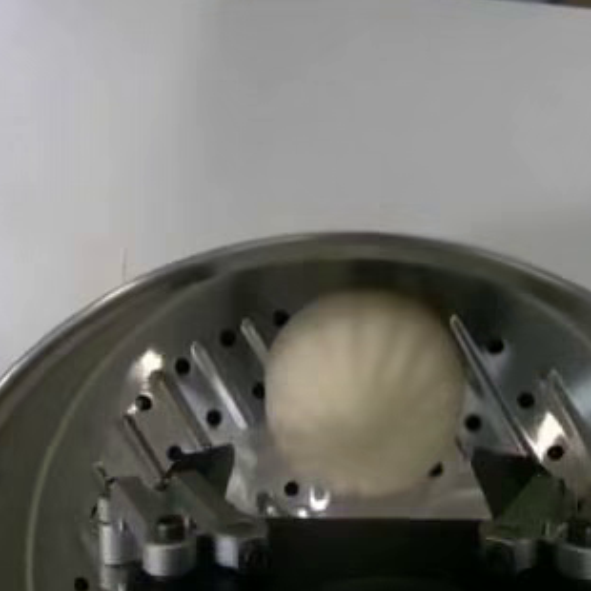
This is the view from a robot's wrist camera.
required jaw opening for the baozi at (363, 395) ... 72 millimeters.
